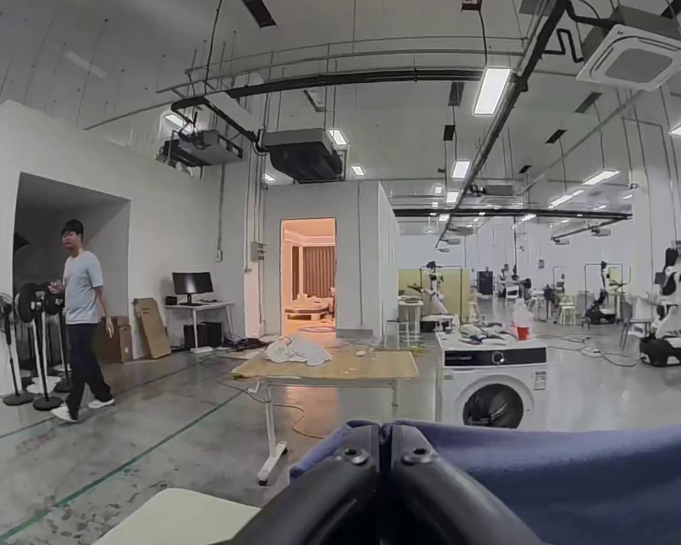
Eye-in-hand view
1. What's the camera's distance to the spot at (x=254, y=434)?
8.9 feet
2. What's the camera's distance to the spot at (x=328, y=411)?
11.0 feet
3. What's the camera's distance to the spot at (x=402, y=87)?
23.5 feet
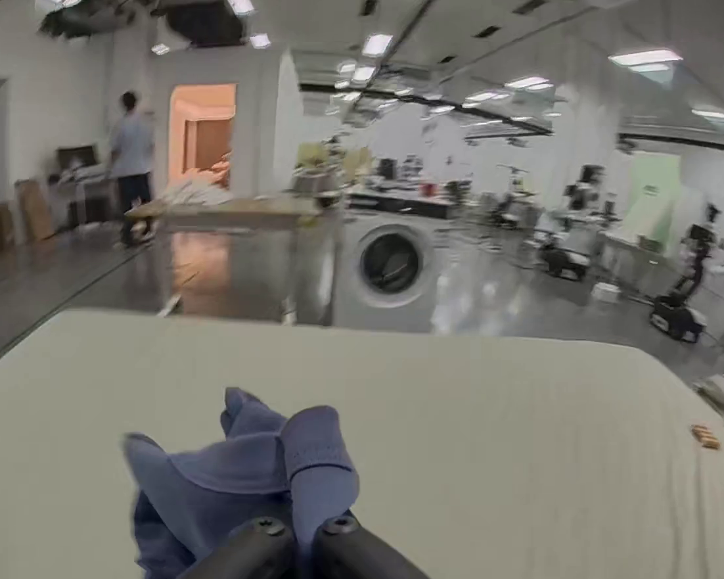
4. What's the camera's distance to the spot at (x=515, y=265)?
16.8 feet
5. What's the camera's distance to the spot at (x=0, y=374)?
1.7 feet
6. What's the camera's distance to the spot at (x=69, y=186)?
14.5 feet
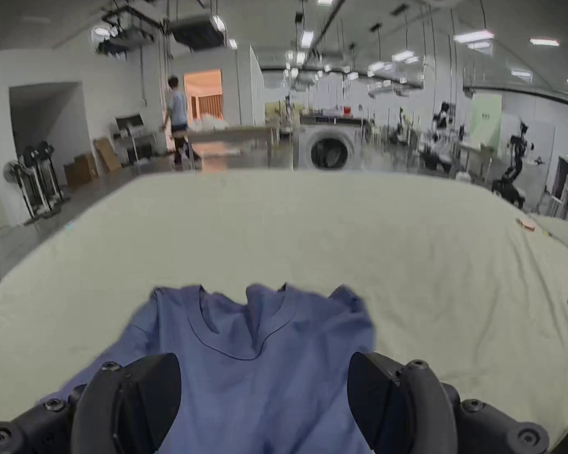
7. What's the camera's distance to the spot at (x=182, y=182)?
2.9 feet
8. What's the camera's distance to the spot at (x=235, y=412)?
0.6 feet
9. What's the camera's distance to the spot at (x=297, y=407)?
0.6 feet
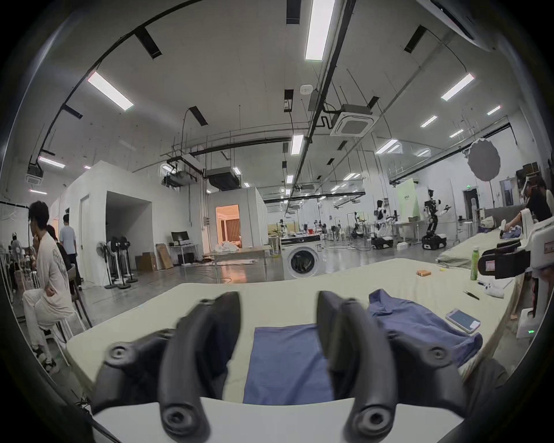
10. What's the camera's distance to the spot at (x=348, y=146)?
26.7 feet
11. What's the camera's distance to the spot at (x=351, y=102)?
15.2 feet
12. What's the camera's distance to the spot at (x=213, y=201)?
24.3 feet
